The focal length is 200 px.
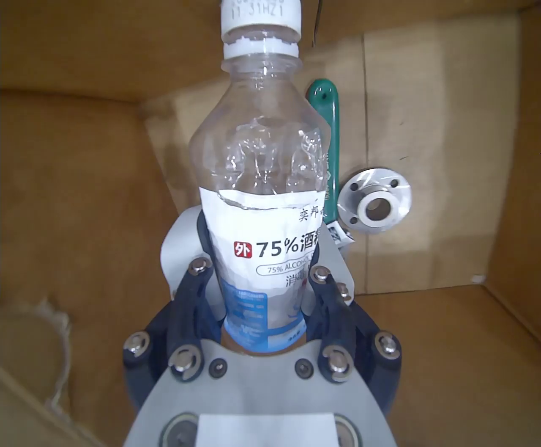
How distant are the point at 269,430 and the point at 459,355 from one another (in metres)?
0.205

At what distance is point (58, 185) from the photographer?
0.119m

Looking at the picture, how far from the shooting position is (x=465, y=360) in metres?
0.150

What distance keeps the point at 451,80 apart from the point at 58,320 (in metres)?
0.304

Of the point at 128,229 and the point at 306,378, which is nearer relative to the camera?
the point at 306,378

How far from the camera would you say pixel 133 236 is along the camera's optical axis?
0.542 ft

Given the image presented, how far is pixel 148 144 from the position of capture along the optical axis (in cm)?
18.1

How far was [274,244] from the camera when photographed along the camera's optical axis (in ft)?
0.275

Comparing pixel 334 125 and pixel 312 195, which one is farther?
pixel 334 125

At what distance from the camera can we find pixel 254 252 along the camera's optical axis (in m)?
0.085

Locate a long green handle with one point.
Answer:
(333, 130)

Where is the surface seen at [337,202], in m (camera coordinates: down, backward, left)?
(-0.020, -0.176, -0.065)

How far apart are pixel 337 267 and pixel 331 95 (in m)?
0.122

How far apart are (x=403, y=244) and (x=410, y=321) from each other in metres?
0.075

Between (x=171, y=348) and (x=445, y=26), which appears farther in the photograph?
(x=445, y=26)

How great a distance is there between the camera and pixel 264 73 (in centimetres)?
7.3

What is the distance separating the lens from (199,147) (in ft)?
0.267

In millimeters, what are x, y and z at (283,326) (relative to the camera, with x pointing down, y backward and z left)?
(55, -109, -11)
